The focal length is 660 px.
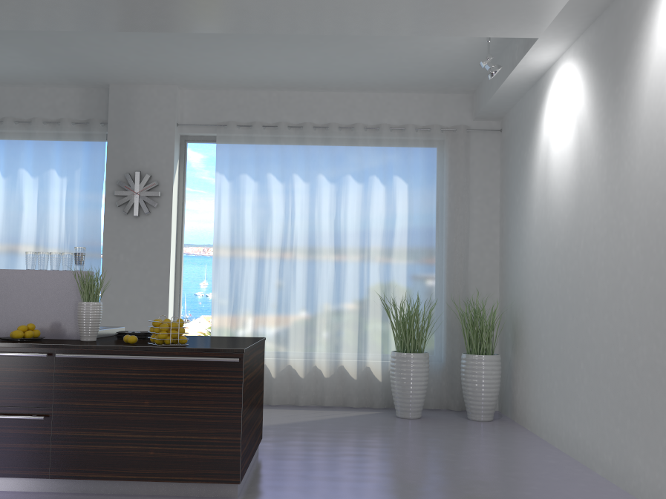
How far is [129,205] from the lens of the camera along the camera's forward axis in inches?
280

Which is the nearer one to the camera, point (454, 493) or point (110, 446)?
point (110, 446)

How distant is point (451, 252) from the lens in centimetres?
724

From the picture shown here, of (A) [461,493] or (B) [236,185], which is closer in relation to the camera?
(A) [461,493]

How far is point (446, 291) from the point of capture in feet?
23.8

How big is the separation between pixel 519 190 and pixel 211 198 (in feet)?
11.0

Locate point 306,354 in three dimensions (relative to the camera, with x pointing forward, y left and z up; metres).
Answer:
(7.11, 0.29, -1.14)

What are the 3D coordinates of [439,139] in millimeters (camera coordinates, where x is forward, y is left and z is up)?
(7312, -1176, 1209)

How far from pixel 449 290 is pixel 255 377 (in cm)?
341

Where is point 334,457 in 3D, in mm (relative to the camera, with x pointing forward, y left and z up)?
(4799, -11, -1524)

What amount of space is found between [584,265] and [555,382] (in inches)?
44.1

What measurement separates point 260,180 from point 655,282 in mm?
4443

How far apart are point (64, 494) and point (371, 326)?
159 inches

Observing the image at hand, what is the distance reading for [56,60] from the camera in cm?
658

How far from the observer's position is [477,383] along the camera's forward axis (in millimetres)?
6449

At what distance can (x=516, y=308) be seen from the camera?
21.6 feet

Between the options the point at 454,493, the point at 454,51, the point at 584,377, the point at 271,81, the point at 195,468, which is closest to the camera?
the point at 195,468

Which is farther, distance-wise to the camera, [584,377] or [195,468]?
[584,377]

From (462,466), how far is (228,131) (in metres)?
4.42

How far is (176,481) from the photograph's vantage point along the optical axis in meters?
3.68

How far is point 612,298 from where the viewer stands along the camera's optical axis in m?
4.39

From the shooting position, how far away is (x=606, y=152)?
4.55 metres

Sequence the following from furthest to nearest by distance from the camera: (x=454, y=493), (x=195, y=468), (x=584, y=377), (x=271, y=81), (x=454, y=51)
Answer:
(x=271, y=81) > (x=454, y=51) > (x=584, y=377) > (x=454, y=493) > (x=195, y=468)
